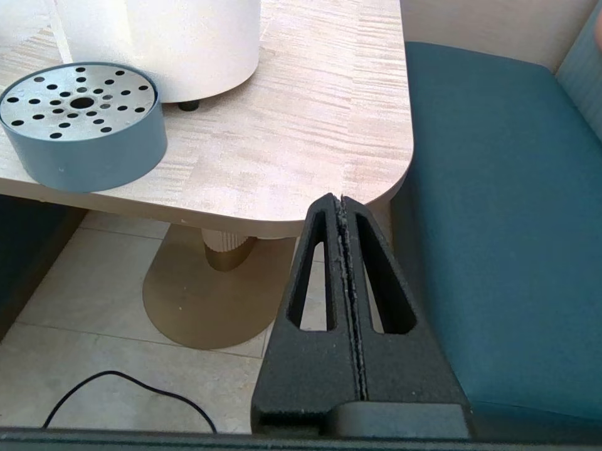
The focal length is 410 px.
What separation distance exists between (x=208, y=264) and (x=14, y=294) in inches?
18.17

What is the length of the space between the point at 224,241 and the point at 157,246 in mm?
242

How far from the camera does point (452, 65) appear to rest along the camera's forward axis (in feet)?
4.075

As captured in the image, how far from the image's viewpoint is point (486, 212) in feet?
2.621

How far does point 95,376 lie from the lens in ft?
2.945

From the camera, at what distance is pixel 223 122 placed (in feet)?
1.295

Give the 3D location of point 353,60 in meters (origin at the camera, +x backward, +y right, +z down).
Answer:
(-0.518, 0.069, -0.215)

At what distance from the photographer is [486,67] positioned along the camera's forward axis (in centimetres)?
124.4

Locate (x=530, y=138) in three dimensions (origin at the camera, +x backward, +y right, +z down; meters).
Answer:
(-0.996, 0.575, -0.220)

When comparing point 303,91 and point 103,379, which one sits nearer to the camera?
point 303,91

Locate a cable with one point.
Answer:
(135,381)

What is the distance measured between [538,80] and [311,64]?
104.6 cm

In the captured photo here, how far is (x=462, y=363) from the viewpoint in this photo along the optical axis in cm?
58.4

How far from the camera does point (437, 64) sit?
1235 millimetres

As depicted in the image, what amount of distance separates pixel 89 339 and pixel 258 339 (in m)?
0.403

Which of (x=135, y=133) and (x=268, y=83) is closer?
(x=135, y=133)

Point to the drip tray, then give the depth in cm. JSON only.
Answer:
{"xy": [83, 125], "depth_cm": 29.5}

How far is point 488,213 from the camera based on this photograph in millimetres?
796

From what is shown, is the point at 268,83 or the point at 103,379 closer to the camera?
the point at 268,83
